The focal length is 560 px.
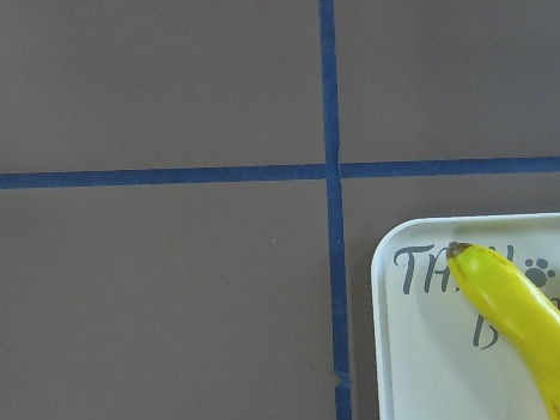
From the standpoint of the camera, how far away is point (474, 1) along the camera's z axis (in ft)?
1.253

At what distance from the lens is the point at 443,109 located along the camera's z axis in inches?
14.80

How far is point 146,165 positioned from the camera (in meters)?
0.366

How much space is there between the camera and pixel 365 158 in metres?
0.372

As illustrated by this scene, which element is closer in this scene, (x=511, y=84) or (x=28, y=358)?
(x=28, y=358)

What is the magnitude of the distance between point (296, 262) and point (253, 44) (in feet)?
0.486

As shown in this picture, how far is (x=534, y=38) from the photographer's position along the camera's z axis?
0.382 meters

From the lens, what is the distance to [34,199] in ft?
1.185

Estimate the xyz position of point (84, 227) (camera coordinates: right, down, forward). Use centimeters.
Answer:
(-12.9, 1.2, 36.1)

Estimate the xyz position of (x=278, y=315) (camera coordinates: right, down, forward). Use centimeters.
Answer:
(-0.1, 6.9, 36.2)

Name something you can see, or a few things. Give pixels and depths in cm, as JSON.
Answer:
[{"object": "banana", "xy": [546, 363], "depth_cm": 33.5}]

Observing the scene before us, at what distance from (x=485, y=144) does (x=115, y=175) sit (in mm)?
246

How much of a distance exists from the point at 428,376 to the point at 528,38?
234mm

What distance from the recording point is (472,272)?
34.0cm

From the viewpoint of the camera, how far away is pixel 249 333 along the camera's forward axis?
0.361 meters

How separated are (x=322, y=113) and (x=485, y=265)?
14.0 centimetres
